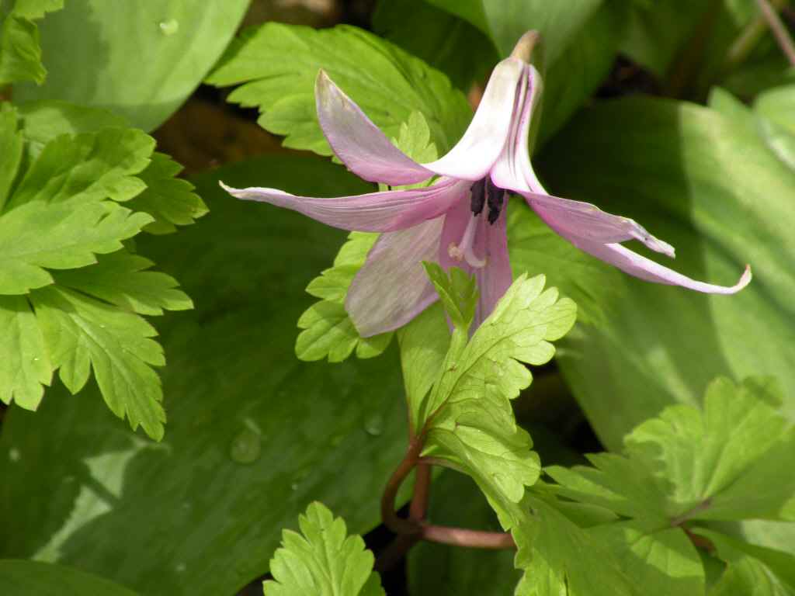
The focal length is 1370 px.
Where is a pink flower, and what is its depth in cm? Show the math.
Pixel: (456, 203)
Opposite edges: (222, 184), (747, 267)
Apparent size = √((747 - 222)² + (267 - 184)²) = 532 px
Physical size ≈ 7.4 cm
Depth = focal length × physical size / apparent size = 1370 × 7.4 / 532 = 19.1 cm
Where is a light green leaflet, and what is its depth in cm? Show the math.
Pixel: (351, 68)
Opposite edges: (222, 64), (467, 104)
Apparent size = √((467 - 222)² + (104 - 64)²) = 248 px
Physical size ≈ 4.1 cm
Depth = focal length × physical size / apparent size = 1370 × 4.1 / 248 = 22.6 cm
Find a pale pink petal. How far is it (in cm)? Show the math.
Pixel: (365, 205)
Opposite edges: (222, 186), (456, 200)
Apparent size = √((456 - 222)² + (200 - 186)²) = 234 px
Physical size ≈ 3.1 cm
Depth = focal length × physical size / apparent size = 1370 × 3.1 / 234 = 18.1 cm
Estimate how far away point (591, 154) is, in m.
0.286
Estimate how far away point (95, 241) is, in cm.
19.2
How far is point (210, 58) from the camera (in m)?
0.224
